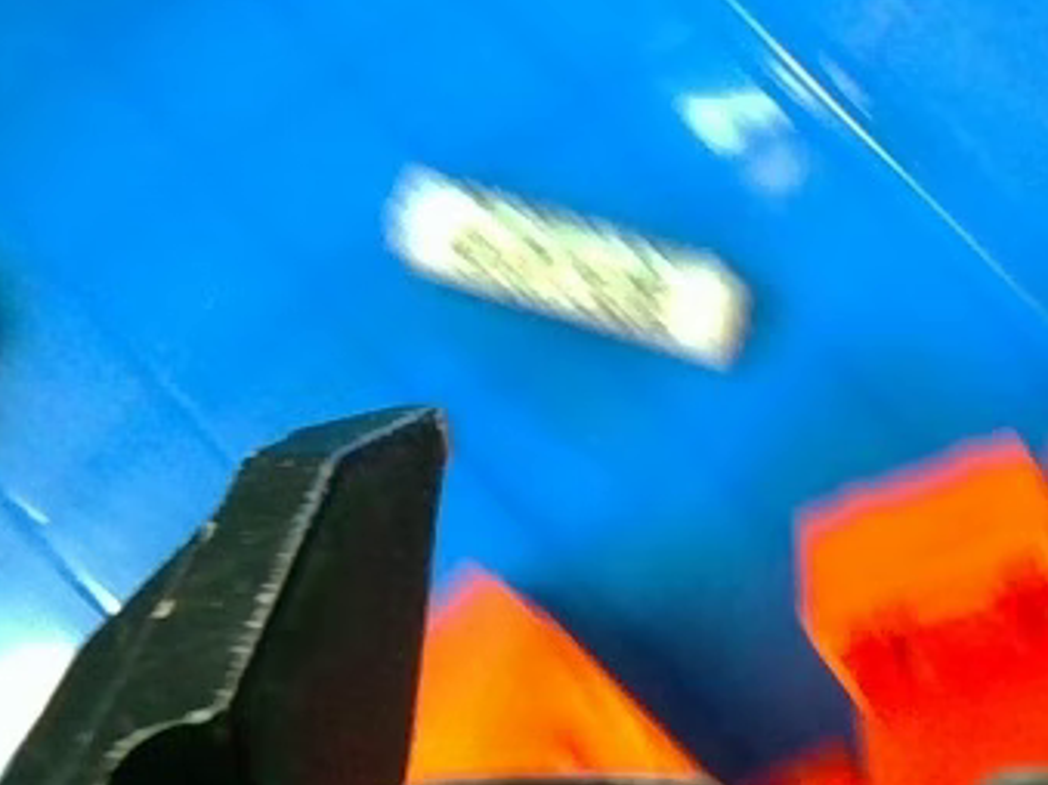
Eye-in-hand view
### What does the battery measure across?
1.6 centimeters

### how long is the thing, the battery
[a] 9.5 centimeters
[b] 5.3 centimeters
[b]

